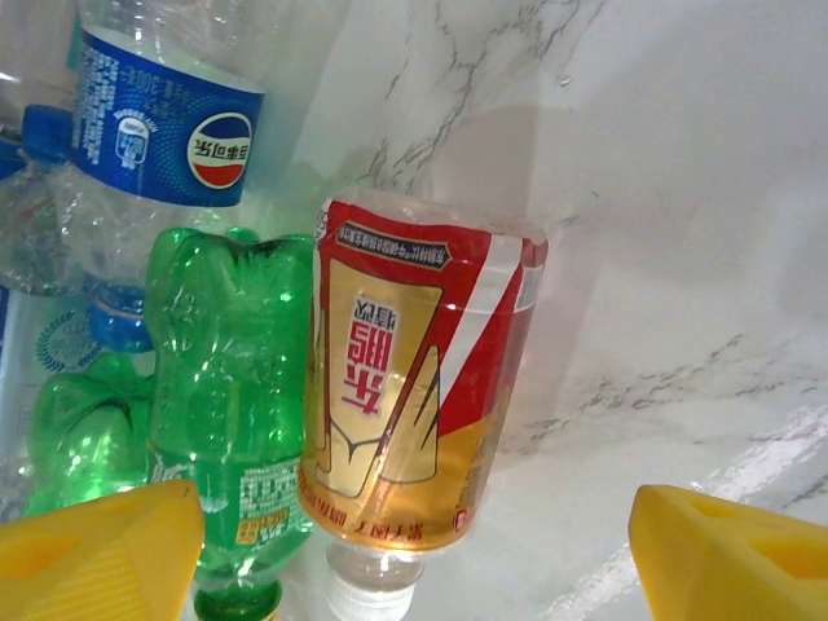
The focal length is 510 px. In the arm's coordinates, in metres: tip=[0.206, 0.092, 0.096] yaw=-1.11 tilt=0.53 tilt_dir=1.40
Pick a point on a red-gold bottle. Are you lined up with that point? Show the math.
Red-gold bottle: at (408, 375)
Going straight down, the gripper lands at: (490, 433)
Offset right in the picture ≈ -0.016 m
Offset up in the picture ≈ 0.018 m
Picture right, in the arm's axes = (cos(yaw), sin(yaw)) = (cos(-1.11), sin(-1.11)) = (0.445, -0.896)
Picture up, in the arm's axes = (-sin(yaw), cos(yaw)) = (0.896, 0.445)
Move = offset right × picture right + offset up × picture up = -0.016 × (0.445, -0.896) + 0.018 × (0.896, 0.445) = (0.009, 0.022) m
Target = tip + move = (0.206, 0.092) + (0.009, 0.022) = (0.215, 0.114) m
Distance to move = √(0.009² + 0.022²) = 0.024 m
Lined up (within 0.02 m)? 0.024 ≥ 0.02, so no
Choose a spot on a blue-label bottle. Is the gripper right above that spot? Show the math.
Blue-label bottle: at (162, 123)
Going straight down, the gripper lands at: (490, 433)
Offset right in the picture ≈ -0.101 m
Offset up in the picture ≈ 0.087 m
Picture right, in the arm's axes = (cos(yaw), sin(yaw)) = (cos(-1.11), sin(-1.11)) = (0.445, -0.896)
Picture up, in the arm's axes = (-sin(yaw), cos(yaw)) = (0.896, 0.445)
Move = offset right × picture right + offset up × picture up = -0.101 × (0.445, -0.896) + 0.087 × (0.896, 0.445) = (0.033, 0.129) m
Target = tip + move = (0.206, 0.092) + (0.033, 0.129) = (0.239, 0.221) m
Distance to move = √(0.033² + 0.129²) = 0.133 m
Lined up (within 0.02 m)? 0.133 ≥ 0.02, so no
